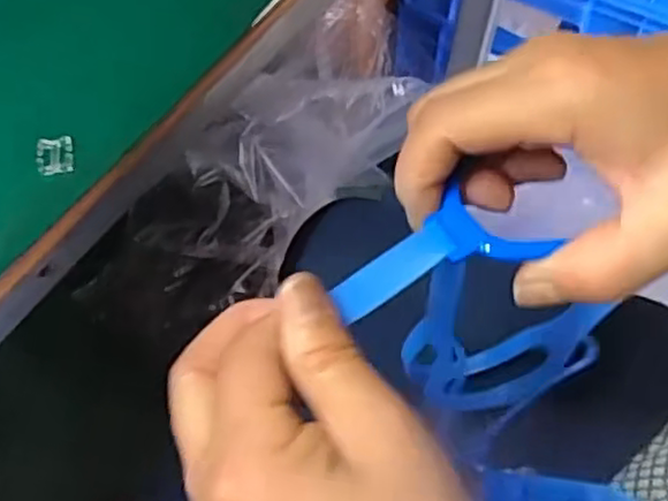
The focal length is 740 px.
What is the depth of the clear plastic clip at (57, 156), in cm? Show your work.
Edge pixels: (54, 138), (54, 175)
Physical size: about 1.8 cm
Size in the image = 175 - 138 = 37 px
Distance from the camera = focal length * physical size / size in the image = 740 * 1.8 / 37 = 36.0 cm
